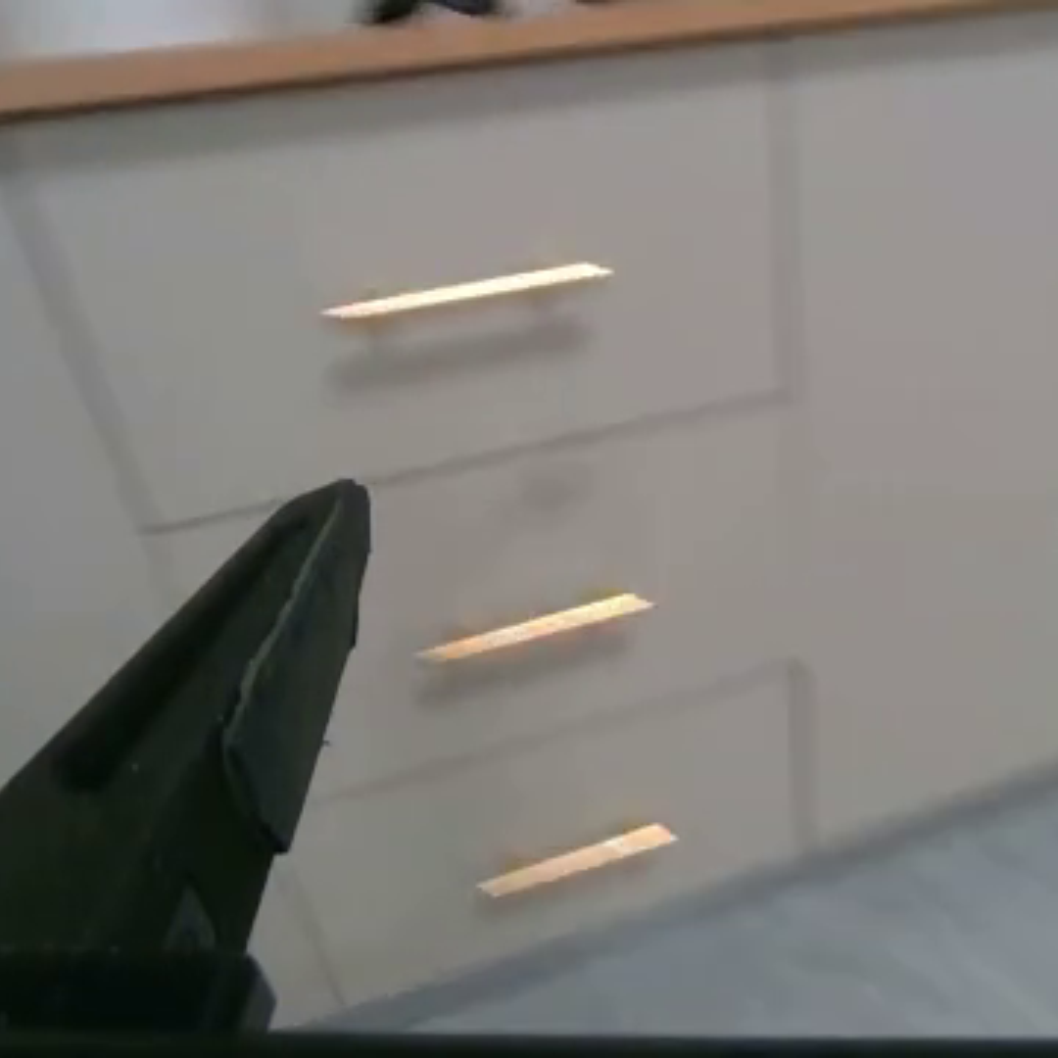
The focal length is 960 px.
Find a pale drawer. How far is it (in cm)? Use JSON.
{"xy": [248, 210], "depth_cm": 45.6}
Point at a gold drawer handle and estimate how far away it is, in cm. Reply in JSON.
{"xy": [536, 280], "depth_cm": 52.0}
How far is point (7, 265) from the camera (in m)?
0.434
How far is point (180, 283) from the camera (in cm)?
46.1
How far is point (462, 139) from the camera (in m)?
0.476
